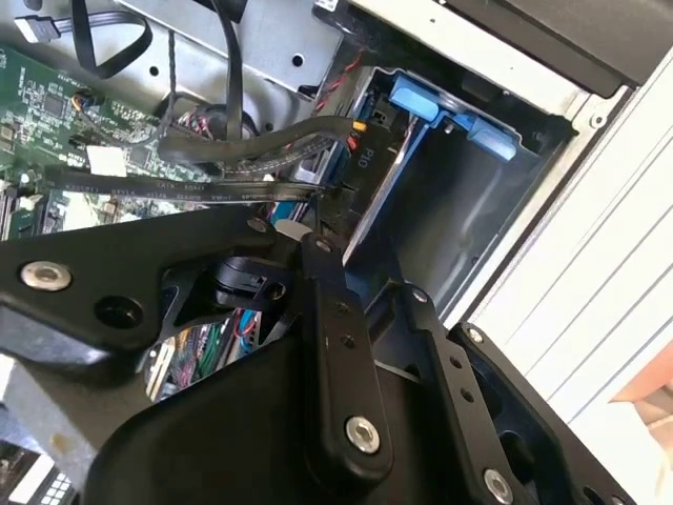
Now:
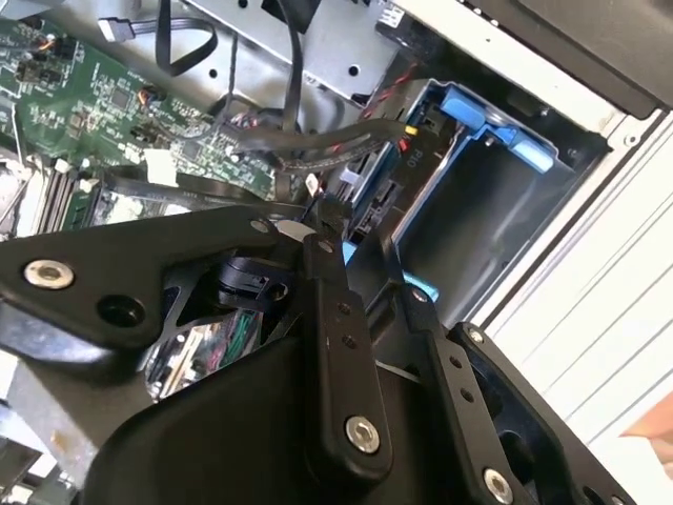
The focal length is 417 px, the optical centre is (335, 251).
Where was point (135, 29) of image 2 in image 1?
[59, 28]
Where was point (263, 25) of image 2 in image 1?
[192, 15]
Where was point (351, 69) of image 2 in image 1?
[295, 59]
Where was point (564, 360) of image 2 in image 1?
[546, 337]
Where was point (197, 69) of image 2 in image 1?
[134, 68]
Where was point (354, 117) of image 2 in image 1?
[309, 109]
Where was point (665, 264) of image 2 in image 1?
[639, 233]
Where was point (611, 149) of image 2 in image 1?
[577, 133]
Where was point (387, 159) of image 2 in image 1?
[340, 157]
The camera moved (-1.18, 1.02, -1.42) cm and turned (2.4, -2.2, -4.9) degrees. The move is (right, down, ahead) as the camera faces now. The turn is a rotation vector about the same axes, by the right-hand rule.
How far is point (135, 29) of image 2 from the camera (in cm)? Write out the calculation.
Match in image 1: (59, 28)
Lens distortion: small
With the camera's turn undone = (59, 28) rotated by (-2.4, 2.2, 4.9) degrees = (105, 34)
Disparity in x = 105 - 135 = -30 px
Pixels from centre = 105 - 335 = -230 px
Depth = (focal length * move right - pixels from centre * move ahead) / disparity = (417 * (-1.18) - (-230) * (-1.42)) / (-30) = (-492.06 - 326.6) / (-30) = -818.66 / (-30) = 27.3 cm
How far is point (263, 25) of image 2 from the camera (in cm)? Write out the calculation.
Match in image 1: (192, 15)
Lens distortion: small
With the camera's turn undone = (192, 15) rotated by (-2.4, 2.2, 4.9) degrees = (232, 30)
Disparity in x = 232 - 263 = -31 px
Pixels from centre = 232 - 335 = -103 px
Depth = (focal length * move right - pixels from centre * move ahead) / disparity = (417 * (-1.18) - (-103) * (-1.42)) / (-31) = (-492.06 - 146.26) / (-31) = -638.32 / (-31) = 20.6 cm
